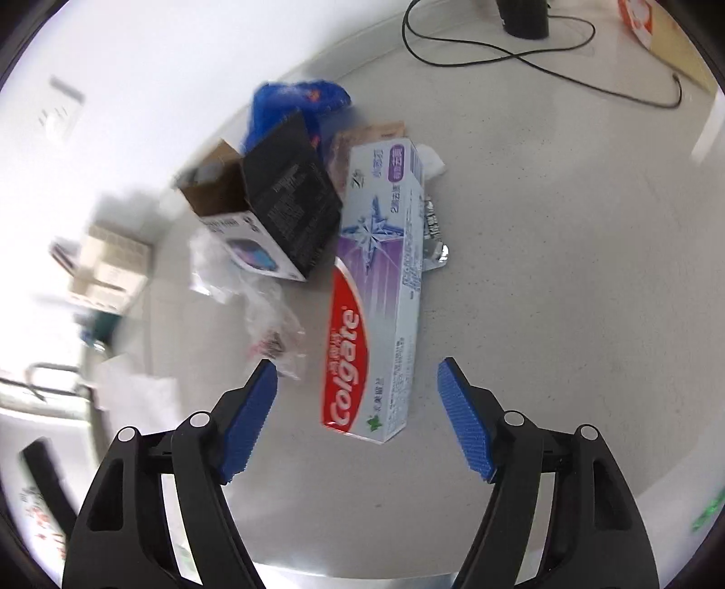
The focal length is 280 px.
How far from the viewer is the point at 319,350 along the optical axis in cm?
21.4

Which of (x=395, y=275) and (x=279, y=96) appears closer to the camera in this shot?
(x=395, y=275)

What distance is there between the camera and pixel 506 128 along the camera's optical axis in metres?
0.18

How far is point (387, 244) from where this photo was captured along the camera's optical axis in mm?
152

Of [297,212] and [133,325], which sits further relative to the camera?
[133,325]

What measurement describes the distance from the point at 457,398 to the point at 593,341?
0.12m

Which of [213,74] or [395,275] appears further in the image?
[213,74]

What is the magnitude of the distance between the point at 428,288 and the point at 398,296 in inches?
1.91

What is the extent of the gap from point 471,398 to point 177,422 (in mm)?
377

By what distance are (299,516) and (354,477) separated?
78 mm

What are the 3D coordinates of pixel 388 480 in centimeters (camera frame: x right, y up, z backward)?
(1.9, -13.0, -16.6)

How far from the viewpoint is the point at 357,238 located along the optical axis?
0.523 feet

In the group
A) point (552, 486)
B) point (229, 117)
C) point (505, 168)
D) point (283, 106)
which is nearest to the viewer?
point (552, 486)

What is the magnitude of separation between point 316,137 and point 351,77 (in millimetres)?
152

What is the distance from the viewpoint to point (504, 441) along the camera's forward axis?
0.07 meters

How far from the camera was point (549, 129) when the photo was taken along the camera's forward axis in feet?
0.54

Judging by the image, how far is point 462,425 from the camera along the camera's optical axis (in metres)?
0.08

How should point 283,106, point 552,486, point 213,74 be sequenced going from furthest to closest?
point 213,74 → point 283,106 → point 552,486

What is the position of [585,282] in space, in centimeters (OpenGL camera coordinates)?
(14.3, 0.8, -13.7)

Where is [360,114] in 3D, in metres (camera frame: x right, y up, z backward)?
(0.000, 0.196, -0.260)

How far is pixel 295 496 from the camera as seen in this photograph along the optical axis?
0.19 m

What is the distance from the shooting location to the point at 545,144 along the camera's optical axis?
0.538 ft

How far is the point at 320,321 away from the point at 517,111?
253 millimetres
